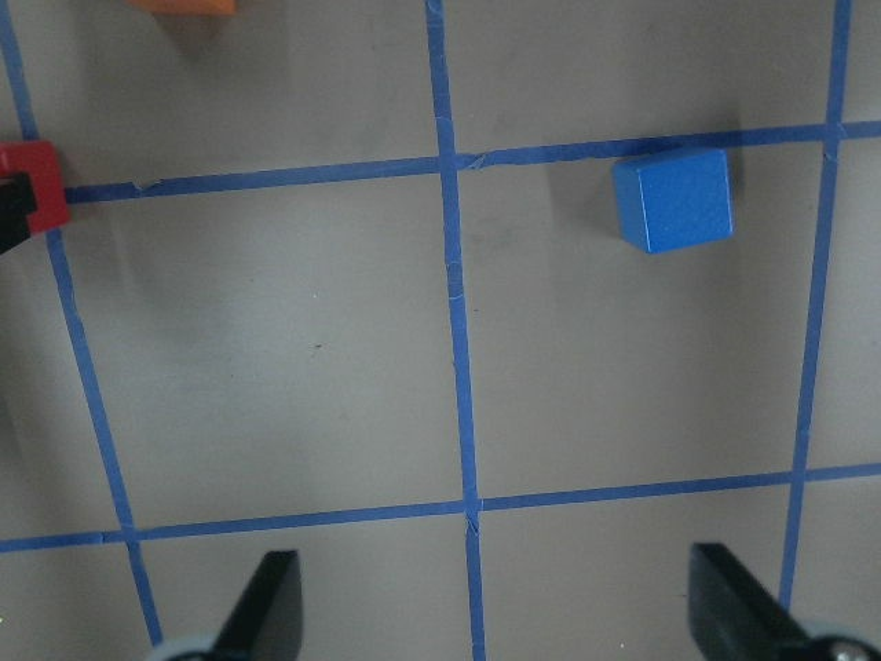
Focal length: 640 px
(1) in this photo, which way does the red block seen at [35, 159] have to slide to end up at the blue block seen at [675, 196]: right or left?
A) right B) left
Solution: A)
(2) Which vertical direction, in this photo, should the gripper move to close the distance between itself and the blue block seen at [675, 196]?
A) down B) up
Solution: B)
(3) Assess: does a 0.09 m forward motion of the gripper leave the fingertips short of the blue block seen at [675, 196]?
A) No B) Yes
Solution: B)
